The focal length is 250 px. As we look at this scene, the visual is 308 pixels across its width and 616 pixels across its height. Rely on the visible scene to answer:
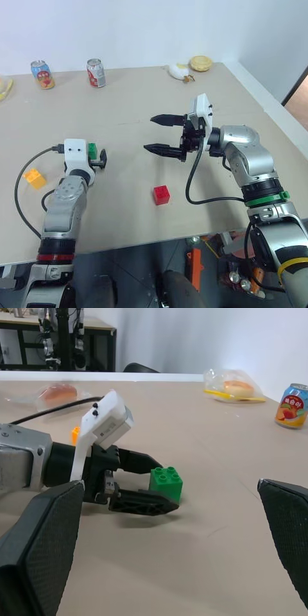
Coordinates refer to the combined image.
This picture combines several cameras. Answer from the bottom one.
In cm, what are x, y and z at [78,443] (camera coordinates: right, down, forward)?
(-6.6, -1.6, 22.0)

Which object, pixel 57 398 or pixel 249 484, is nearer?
pixel 249 484

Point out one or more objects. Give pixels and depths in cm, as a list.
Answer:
- green cube (167,483): 27.6 cm

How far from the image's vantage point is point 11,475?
0.734 ft

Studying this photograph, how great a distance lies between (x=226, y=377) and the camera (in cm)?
70.9

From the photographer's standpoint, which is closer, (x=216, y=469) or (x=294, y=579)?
(x=294, y=579)

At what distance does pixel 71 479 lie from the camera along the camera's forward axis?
0.757 ft

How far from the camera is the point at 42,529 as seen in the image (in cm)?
6.2

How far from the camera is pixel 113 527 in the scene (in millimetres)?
258

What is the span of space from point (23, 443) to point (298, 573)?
225 mm

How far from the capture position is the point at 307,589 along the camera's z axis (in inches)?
2.86

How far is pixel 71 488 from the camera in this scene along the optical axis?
0.085 metres

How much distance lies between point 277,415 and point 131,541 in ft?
1.588

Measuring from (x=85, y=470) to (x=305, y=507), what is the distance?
195mm

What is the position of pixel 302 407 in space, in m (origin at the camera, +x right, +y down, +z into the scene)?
(0.317, -0.116, 0.545)

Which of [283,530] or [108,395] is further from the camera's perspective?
[108,395]

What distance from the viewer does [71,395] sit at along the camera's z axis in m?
0.514

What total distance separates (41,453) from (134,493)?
9.5cm
